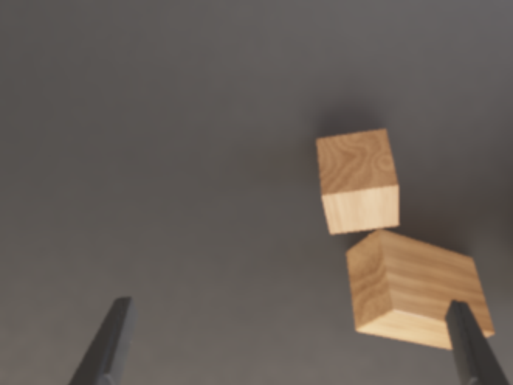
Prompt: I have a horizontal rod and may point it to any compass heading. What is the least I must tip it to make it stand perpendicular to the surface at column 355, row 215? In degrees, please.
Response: 90

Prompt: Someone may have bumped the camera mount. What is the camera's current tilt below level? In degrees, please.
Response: 35

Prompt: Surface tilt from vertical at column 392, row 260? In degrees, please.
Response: 1

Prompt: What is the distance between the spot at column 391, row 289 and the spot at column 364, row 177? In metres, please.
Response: 0.095

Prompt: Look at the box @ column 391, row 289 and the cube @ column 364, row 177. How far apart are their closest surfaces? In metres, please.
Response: 0.058

